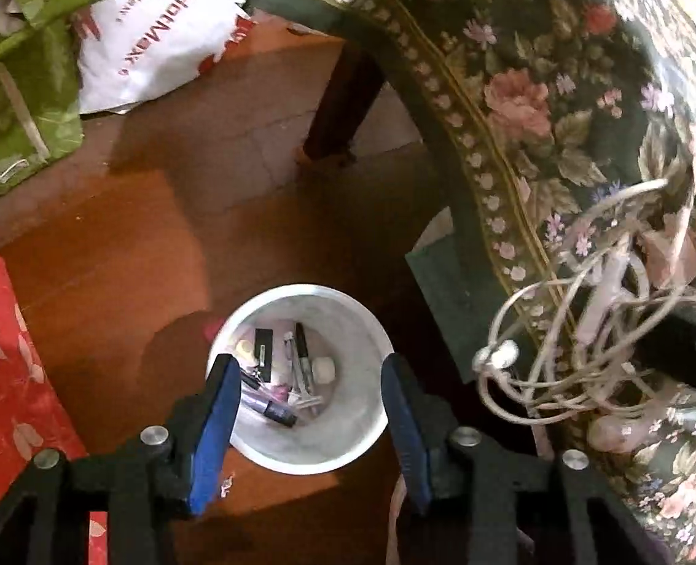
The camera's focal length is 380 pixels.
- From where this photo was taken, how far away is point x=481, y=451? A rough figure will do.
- Maybe 7 cm.
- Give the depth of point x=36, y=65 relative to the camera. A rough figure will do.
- 30 cm from the camera.
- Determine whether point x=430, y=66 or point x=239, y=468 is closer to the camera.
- That's point x=430, y=66.
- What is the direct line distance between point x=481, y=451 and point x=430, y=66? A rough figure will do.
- The distance is about 28 cm.
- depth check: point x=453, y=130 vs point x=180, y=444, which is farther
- It's point x=453, y=130.
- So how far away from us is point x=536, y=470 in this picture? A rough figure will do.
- Its depth is about 7 cm.
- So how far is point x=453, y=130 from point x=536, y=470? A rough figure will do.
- approx 26 cm
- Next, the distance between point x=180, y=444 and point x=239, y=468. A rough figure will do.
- About 48 cm, straight-line.
